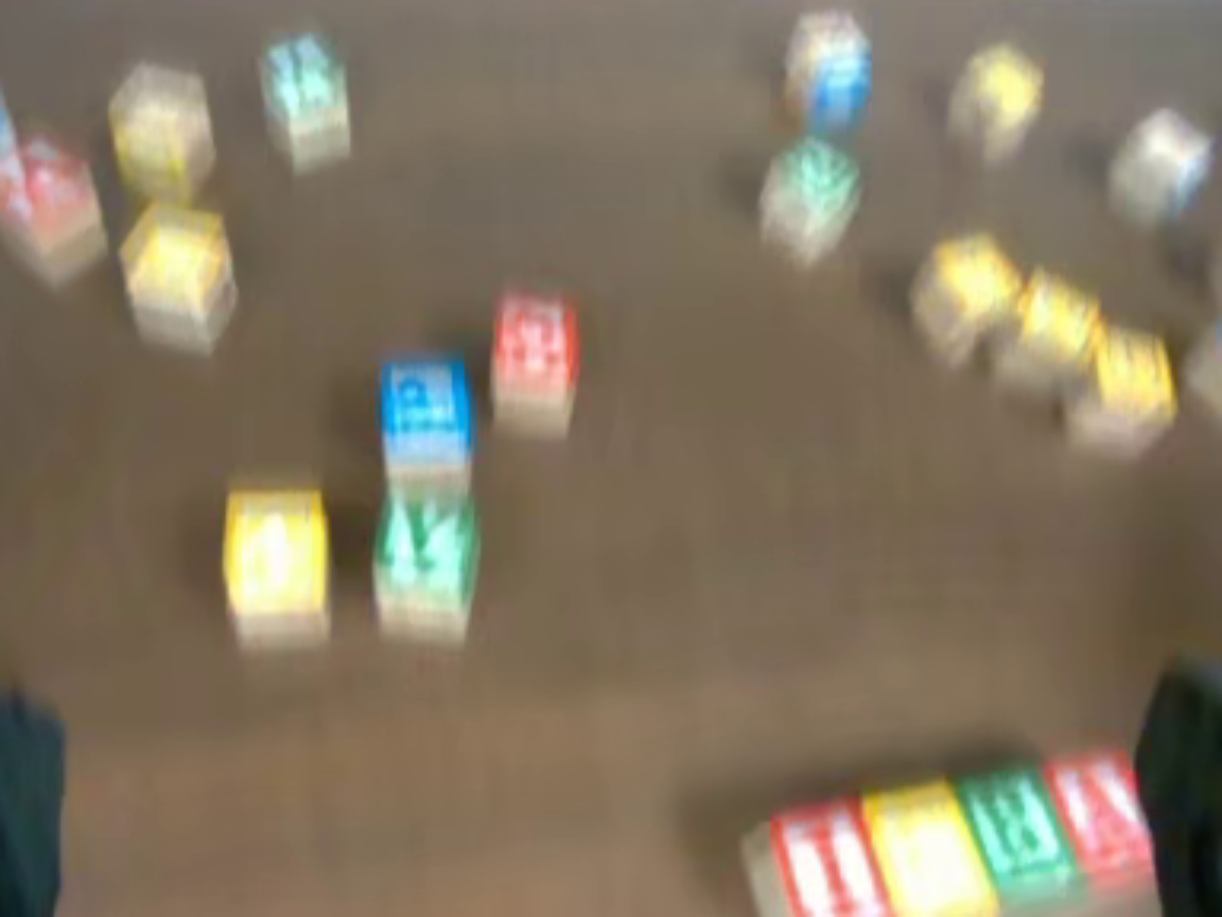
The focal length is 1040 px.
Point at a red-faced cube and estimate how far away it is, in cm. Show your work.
Location: (536, 377)
Endpoints: (494, 364), (577, 364)
Apparent size = 577 − 494 = 83 px
Physical size ≈ 3.1 cm
Distance = focal length × physical size / apparent size = 1040 × 3.1 / 83 = 38.8 cm
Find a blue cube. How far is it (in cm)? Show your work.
Location: (428, 409)
Endpoints: (383, 423), (472, 423)
Apparent size = 472 − 383 = 89 px
Physical size ≈ 3.2 cm
Distance = focal length × physical size / apparent size = 1040 × 3.2 / 89 = 37.4 cm
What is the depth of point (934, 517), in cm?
40.6
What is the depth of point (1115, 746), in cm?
35.7
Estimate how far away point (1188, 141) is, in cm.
52.0
